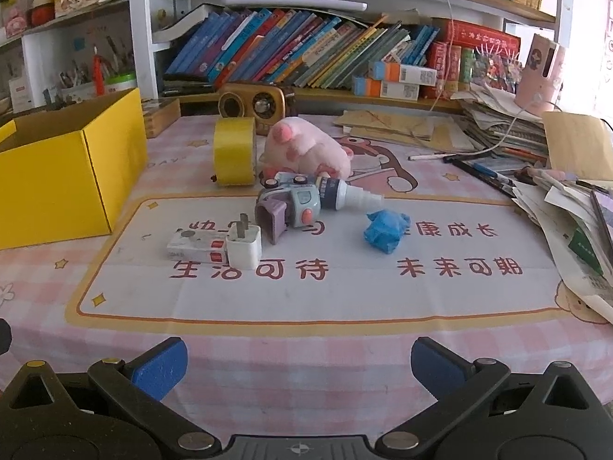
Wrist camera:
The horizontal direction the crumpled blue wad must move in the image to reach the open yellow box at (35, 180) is left.
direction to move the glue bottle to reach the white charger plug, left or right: left
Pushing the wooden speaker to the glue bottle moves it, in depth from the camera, closer
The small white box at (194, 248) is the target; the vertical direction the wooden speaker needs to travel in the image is down.
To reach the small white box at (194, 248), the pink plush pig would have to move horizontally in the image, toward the left.
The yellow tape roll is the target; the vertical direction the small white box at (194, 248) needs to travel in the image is up.
